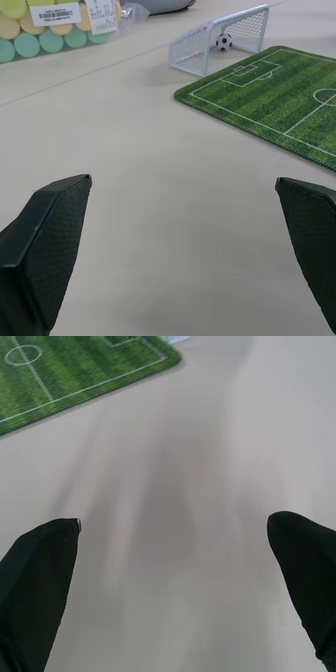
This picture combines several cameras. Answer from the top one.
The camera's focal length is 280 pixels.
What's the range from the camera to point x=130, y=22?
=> 50.1 cm
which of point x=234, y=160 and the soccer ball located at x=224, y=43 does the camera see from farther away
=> the soccer ball located at x=224, y=43
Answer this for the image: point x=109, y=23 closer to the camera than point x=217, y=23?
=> no
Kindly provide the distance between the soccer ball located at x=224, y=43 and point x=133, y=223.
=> 31.2 cm
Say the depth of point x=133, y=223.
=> 15.5 cm
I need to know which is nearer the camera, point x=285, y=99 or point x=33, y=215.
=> point x=33, y=215
